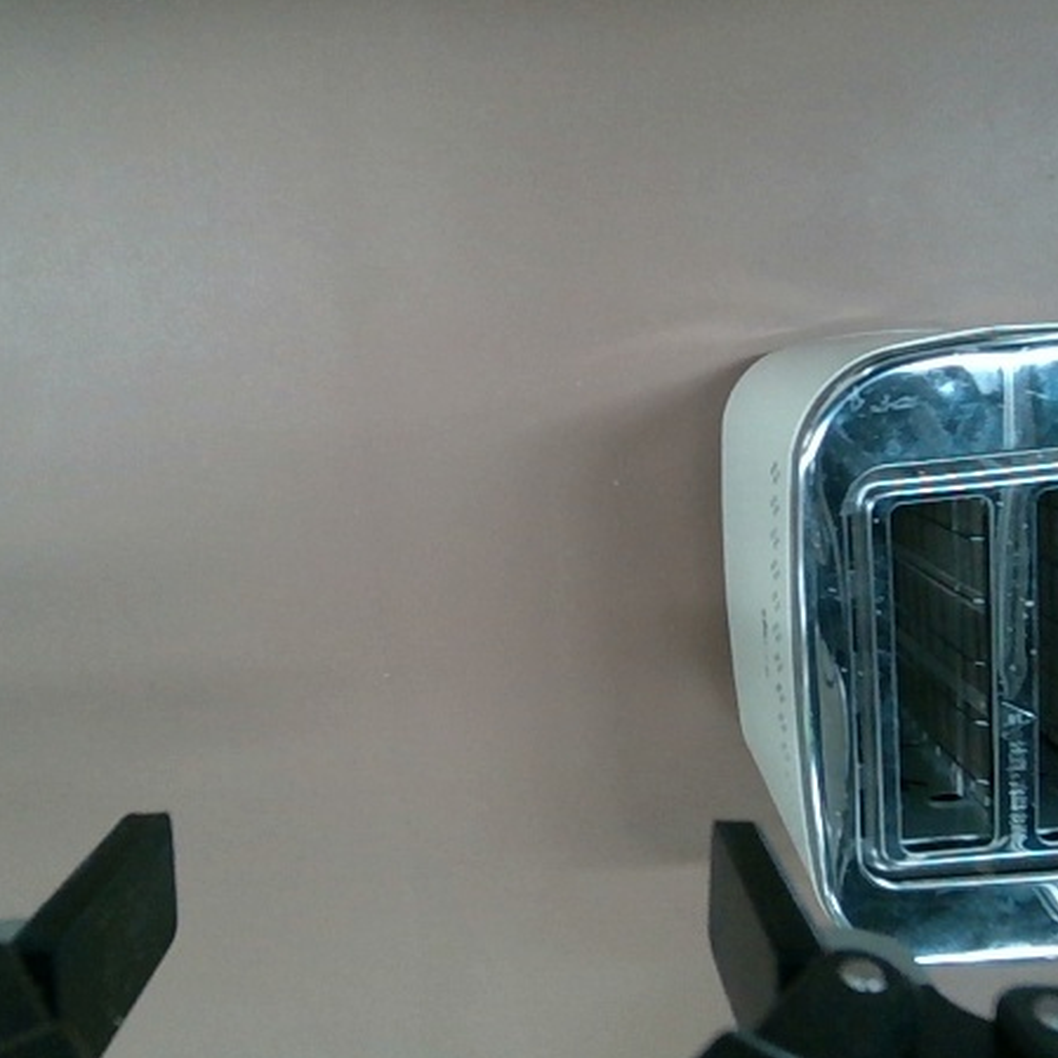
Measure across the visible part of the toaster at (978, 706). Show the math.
Actual size ≈ 24.2 cm
Edge pixels: (967, 333), (986, 957)
Size in the image = √((986 - 967)² + (957 - 333)²) = 624 px
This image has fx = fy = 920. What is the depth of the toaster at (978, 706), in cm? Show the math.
Distance = focal length · actual size / size in the image = 920 · 24.2 / 624 = 35.7 cm
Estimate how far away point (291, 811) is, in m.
0.559
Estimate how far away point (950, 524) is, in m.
0.352
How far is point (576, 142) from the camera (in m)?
0.483
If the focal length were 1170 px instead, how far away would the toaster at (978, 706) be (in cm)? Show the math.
Distance = focal length · actual size / size in the image = 1170 · 24.2 / 624 = 45.4 cm
